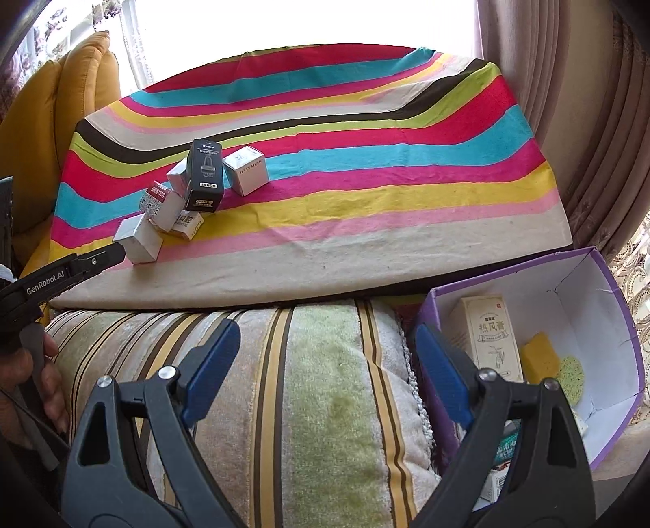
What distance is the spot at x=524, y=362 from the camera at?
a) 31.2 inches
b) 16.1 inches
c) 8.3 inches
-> c
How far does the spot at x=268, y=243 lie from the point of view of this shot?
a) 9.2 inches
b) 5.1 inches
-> a
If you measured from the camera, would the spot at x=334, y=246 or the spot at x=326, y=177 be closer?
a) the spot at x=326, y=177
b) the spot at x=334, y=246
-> b
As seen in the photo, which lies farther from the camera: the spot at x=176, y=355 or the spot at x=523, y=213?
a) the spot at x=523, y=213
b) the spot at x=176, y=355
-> a
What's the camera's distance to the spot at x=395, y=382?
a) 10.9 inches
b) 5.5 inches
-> b
